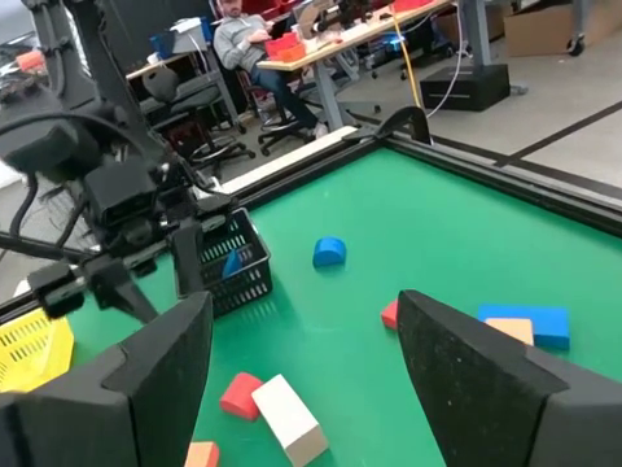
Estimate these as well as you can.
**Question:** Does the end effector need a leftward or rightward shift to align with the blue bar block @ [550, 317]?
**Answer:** right

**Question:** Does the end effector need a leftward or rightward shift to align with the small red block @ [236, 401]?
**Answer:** left

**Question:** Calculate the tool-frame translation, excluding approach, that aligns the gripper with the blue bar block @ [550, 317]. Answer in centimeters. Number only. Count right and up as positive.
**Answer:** [19.7, -10.5]

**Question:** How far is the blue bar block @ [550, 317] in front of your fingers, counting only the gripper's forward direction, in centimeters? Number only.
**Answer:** 16.6

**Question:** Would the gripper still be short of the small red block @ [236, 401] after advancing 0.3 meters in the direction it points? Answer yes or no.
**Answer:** No.

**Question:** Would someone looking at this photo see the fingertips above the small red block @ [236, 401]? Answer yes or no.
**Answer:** Yes.

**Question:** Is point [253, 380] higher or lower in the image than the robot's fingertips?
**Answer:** Lower.

